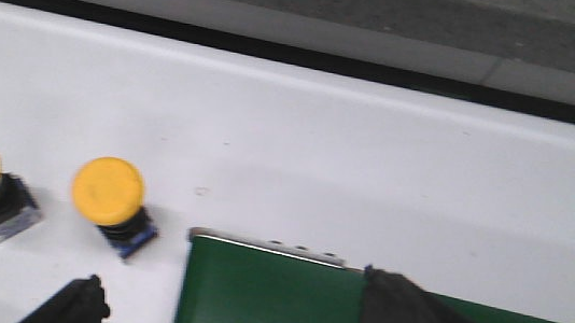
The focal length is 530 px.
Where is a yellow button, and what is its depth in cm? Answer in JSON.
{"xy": [107, 185], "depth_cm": 27.3}
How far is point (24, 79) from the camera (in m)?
0.39
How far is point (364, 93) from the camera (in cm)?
40.3
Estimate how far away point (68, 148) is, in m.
0.36
